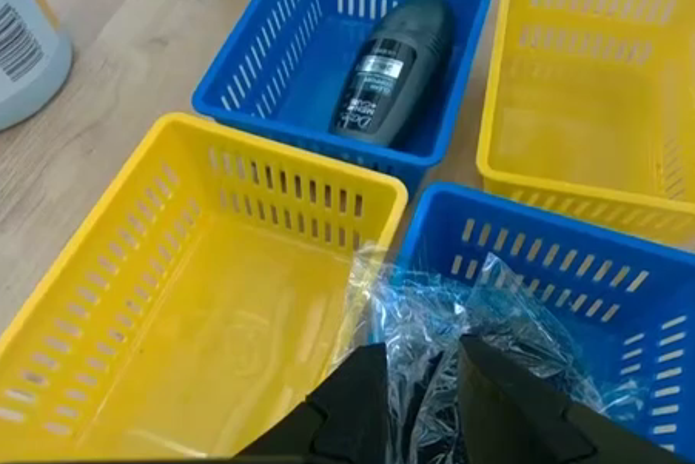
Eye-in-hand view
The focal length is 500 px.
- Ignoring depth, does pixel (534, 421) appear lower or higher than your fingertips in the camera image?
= lower
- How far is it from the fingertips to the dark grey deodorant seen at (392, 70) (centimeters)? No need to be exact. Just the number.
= 18
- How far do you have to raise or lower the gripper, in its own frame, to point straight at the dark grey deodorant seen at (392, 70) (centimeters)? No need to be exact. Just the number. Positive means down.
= -6
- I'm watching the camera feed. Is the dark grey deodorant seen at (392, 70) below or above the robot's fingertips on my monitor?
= above
